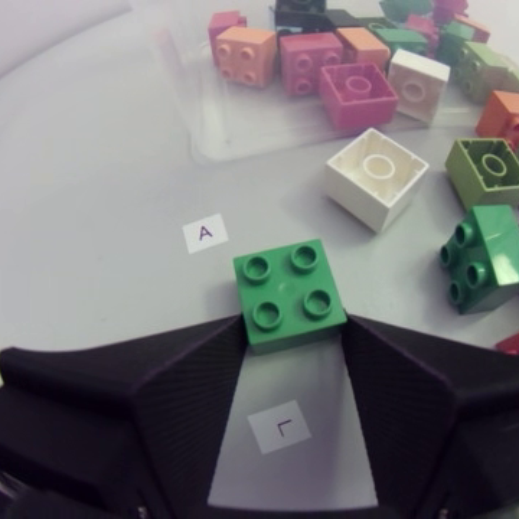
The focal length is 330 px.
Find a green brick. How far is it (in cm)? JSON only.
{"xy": [286, 286], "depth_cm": 10.2}
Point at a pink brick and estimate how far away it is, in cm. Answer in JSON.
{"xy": [356, 92], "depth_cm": 13.6}
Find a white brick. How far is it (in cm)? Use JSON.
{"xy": [375, 170], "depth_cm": 13.0}
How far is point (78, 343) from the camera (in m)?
0.112
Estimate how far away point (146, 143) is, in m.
0.170
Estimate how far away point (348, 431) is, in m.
0.097
